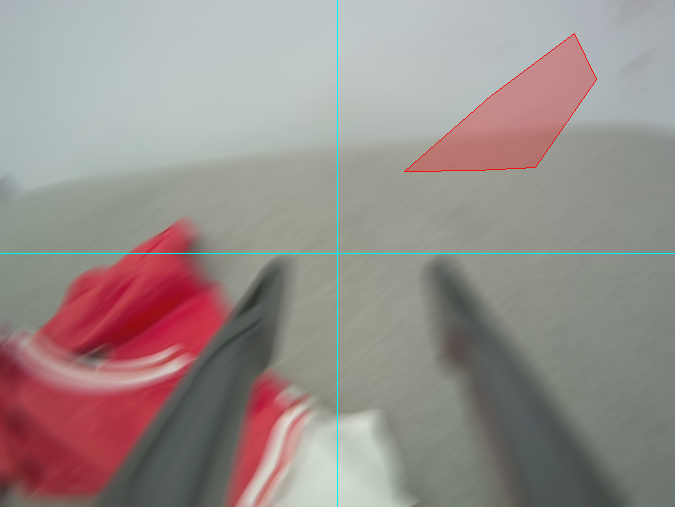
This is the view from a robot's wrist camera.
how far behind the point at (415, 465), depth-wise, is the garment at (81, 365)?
49 mm
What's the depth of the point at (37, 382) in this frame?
237 mm
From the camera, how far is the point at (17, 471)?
196 mm
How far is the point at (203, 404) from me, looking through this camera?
65 mm
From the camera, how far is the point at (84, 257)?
380 mm
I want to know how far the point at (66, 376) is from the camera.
234 mm
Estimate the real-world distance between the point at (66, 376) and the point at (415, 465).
233 mm
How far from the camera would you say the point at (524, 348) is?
213 mm
